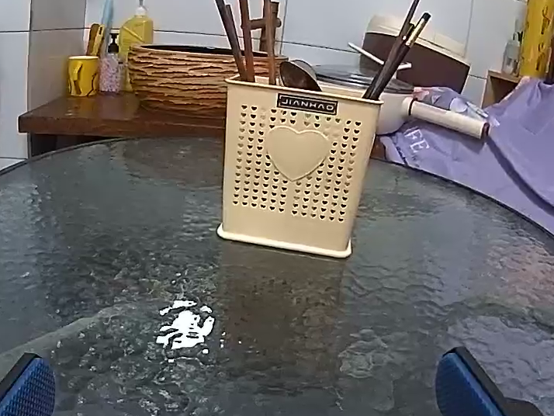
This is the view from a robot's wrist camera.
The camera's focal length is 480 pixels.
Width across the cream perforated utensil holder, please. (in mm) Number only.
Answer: 130
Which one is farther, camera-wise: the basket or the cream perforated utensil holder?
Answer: basket
